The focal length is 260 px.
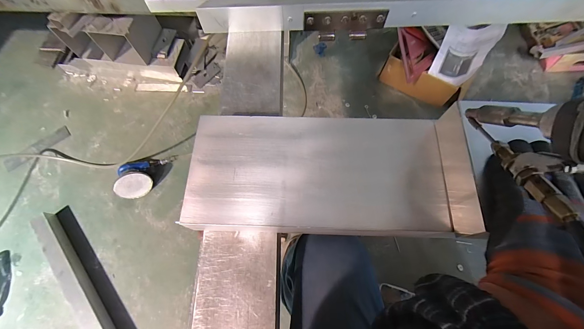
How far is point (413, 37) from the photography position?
101.3 centimetres

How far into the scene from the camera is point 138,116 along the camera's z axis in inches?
41.89

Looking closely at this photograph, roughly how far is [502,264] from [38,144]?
56.19 inches

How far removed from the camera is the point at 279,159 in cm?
33.5

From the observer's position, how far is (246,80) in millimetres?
450

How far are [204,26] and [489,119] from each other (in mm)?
467

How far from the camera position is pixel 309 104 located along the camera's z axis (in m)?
1.072

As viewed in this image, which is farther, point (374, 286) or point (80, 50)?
point (80, 50)

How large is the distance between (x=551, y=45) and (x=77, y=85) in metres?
2.010

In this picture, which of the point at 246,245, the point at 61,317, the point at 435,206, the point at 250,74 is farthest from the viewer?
the point at 61,317

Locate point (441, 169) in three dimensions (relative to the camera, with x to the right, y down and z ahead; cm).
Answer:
(18.8, 0.7, 32.7)

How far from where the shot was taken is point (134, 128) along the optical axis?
1041 mm

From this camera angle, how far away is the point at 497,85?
1.084 metres

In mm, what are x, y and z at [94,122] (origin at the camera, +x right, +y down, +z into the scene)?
(-800, -169, 1057)

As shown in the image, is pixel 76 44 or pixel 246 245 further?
pixel 76 44

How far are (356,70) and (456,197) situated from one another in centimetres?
95.3

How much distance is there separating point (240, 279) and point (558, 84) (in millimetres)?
1474

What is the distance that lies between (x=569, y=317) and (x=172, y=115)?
3.721ft

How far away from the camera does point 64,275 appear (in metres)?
0.777

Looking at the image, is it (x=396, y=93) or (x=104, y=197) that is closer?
(x=104, y=197)

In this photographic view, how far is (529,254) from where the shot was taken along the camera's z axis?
203mm

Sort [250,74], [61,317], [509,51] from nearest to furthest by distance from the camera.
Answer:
[250,74], [61,317], [509,51]

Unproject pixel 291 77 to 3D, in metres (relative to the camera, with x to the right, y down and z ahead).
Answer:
(-0.004, -0.368, 1.108)
